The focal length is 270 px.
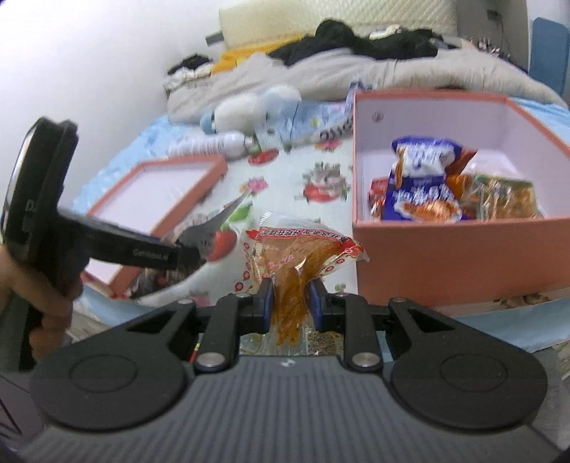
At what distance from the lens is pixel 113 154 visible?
133.7 centimetres

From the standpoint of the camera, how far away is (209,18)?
1620mm

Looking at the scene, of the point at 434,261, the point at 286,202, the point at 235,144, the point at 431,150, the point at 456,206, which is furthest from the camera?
the point at 235,144

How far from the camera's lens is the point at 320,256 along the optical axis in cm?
14.8

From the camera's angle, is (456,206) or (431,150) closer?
(456,206)

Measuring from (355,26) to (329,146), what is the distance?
1603 millimetres

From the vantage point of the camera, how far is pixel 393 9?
1.29m

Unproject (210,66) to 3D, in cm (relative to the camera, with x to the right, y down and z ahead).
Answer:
(-60.1, -117.9, 171.1)

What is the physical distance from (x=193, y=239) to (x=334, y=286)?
6.10 inches

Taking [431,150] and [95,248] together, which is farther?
[431,150]

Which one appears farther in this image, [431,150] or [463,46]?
[463,46]

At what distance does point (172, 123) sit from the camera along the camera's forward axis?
94.5 cm

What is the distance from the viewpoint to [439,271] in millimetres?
184

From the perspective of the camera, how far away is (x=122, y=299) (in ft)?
1.05

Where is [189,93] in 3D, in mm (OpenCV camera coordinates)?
(-453, -581, 1041)

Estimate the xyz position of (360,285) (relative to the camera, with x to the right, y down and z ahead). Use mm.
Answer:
(62, 56, 219)

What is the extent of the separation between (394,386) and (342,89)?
755mm

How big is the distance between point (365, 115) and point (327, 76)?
348 mm

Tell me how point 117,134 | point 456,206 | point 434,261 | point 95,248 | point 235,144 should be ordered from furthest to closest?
point 117,134
point 235,144
point 456,206
point 434,261
point 95,248

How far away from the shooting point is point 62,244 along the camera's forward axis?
11.8 centimetres

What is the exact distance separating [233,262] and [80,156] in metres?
1.40

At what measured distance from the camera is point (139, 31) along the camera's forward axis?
1316mm

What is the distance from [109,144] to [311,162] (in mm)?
1455
